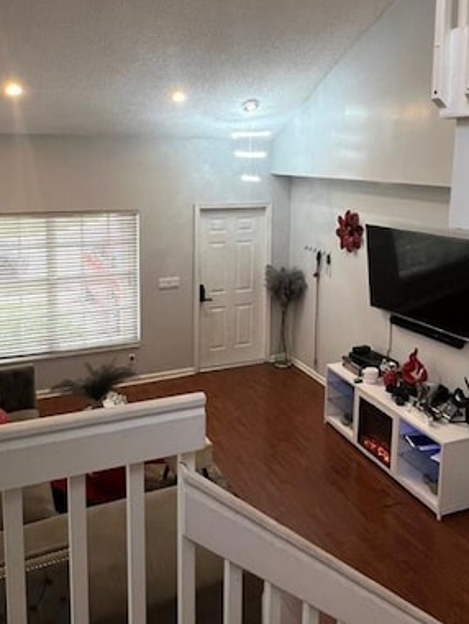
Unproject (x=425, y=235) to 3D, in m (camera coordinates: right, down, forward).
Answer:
(1.49, -0.63, 4.62)

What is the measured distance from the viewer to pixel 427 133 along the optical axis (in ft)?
13.3

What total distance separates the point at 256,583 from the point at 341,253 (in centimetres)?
376

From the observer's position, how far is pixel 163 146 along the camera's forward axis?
20.4 ft

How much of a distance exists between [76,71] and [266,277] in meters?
3.41

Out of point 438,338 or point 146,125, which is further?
point 146,125

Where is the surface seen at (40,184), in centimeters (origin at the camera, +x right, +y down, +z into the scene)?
(-190, -129, 578)

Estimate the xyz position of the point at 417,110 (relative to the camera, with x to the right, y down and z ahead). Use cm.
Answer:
(132, -147, 412)

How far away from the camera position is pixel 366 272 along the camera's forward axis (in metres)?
5.70

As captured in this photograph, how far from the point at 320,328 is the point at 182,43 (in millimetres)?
3520

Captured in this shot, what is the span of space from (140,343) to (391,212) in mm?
3013

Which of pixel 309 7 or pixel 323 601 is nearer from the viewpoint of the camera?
pixel 323 601

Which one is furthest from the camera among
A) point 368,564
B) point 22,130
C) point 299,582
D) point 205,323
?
point 205,323

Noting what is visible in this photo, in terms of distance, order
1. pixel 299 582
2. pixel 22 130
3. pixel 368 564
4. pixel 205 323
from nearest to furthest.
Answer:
1. pixel 299 582
2. pixel 368 564
3. pixel 22 130
4. pixel 205 323

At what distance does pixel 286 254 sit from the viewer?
7.12 m

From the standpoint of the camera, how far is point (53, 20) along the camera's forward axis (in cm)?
362

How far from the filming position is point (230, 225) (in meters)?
6.76

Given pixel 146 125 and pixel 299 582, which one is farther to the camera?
pixel 146 125

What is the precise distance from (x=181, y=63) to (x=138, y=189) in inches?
79.1

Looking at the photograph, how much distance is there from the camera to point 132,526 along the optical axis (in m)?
1.24

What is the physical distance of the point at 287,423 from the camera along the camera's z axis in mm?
5702

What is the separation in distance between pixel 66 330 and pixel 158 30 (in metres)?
3.42

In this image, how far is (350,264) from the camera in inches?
234
